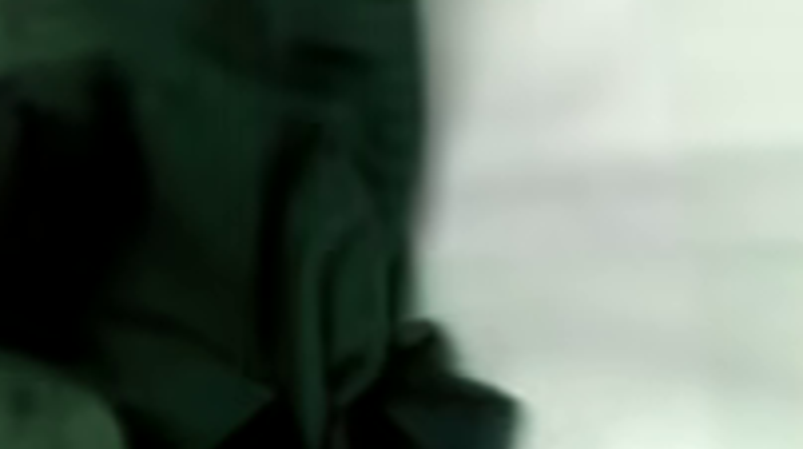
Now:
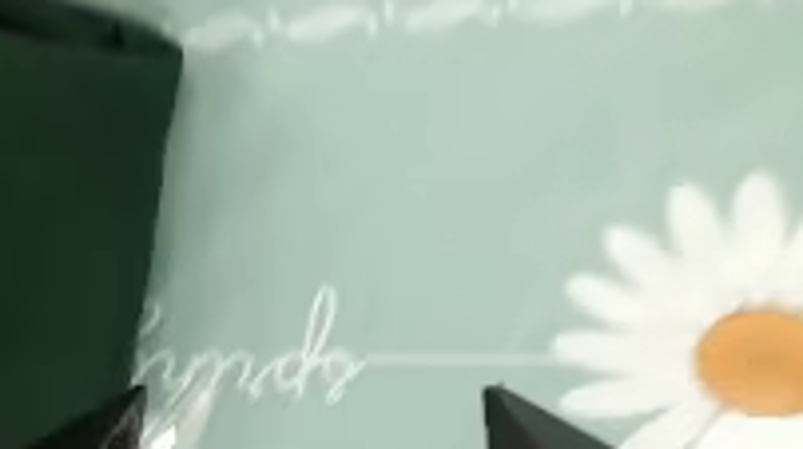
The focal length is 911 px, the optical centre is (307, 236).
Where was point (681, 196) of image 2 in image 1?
out of view
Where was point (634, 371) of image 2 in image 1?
out of view
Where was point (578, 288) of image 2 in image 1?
out of view
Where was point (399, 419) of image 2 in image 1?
out of view
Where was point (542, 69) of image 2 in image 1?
out of view
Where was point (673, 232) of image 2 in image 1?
out of view
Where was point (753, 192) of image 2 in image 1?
out of view
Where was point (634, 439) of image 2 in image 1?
out of view
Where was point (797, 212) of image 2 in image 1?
out of view
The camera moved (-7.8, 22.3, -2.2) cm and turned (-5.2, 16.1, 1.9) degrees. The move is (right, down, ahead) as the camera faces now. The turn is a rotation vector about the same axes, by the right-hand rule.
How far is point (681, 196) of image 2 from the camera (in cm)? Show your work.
Match in image 1: out of view, so can't triangulate
Depth by eye ≈ 26.3 cm
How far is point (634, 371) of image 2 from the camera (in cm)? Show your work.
Match in image 1: out of view, so can't triangulate
Depth by eye ≈ 28.4 cm
